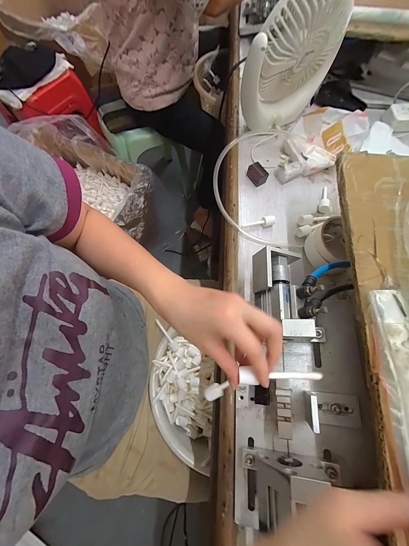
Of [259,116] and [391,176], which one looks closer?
[391,176]

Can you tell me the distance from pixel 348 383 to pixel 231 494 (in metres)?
0.207

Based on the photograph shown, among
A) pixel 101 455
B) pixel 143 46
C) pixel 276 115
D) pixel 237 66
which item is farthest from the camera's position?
pixel 143 46

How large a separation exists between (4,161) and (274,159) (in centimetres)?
46.8

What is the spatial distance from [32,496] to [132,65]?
98.4 cm

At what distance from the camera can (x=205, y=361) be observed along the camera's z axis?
19.70 inches

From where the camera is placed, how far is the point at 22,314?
18.0 centimetres

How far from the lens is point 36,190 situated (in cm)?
20.8

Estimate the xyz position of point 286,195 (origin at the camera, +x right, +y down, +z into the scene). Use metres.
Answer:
(0.168, -0.155, 0.480)

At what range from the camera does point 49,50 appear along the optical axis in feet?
3.341

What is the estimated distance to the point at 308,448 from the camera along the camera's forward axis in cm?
26.7

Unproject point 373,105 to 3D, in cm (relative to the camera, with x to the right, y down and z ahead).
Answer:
(40.7, -39.9, 58.2)

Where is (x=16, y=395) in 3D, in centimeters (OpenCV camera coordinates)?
(-14.7, 9.7, 16.7)

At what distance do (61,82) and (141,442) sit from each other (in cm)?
131.9

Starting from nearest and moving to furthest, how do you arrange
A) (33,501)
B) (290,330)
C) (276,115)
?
(33,501) < (290,330) < (276,115)

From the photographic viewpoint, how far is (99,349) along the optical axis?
240 millimetres

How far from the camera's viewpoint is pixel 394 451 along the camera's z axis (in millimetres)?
184

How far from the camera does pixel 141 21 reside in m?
0.636

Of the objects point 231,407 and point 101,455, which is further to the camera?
point 101,455

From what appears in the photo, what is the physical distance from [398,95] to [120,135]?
0.873 m

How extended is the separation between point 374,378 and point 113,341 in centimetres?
28.8

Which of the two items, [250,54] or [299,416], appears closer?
[299,416]

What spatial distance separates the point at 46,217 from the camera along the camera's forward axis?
224mm
